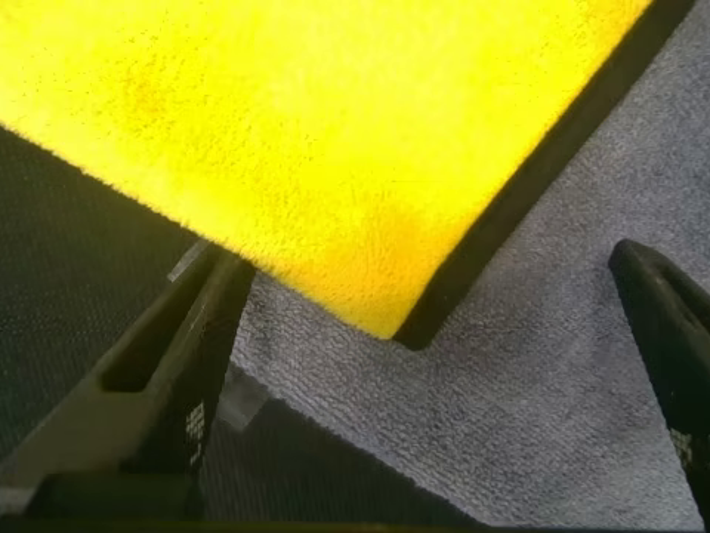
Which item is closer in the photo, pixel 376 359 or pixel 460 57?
pixel 460 57

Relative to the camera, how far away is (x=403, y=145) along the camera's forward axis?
112 mm

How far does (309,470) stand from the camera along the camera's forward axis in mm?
150

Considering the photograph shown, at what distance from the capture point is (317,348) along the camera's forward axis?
13.7 centimetres

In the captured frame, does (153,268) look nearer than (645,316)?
No

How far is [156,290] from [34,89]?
57 millimetres

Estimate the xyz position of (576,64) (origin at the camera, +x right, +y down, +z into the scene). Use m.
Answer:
(0.054, -0.049, 0.113)

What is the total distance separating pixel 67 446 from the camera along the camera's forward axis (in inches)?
2.76

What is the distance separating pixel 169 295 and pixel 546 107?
97mm

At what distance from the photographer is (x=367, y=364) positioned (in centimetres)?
13.9

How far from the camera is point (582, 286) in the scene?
0.133m

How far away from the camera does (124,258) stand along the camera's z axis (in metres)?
0.136

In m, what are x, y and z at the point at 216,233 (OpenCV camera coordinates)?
(-0.031, -0.008, 0.112)

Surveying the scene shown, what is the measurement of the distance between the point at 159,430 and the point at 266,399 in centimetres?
7.1

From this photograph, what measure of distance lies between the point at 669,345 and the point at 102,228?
0.141 m

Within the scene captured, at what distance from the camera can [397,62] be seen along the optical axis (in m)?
0.107

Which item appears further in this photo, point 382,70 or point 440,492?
point 440,492

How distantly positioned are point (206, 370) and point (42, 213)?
75mm

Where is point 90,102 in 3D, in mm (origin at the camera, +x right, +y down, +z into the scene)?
(-54, -33, 103)

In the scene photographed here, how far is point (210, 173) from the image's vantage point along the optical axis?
0.108 meters

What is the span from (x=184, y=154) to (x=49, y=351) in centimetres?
7.7
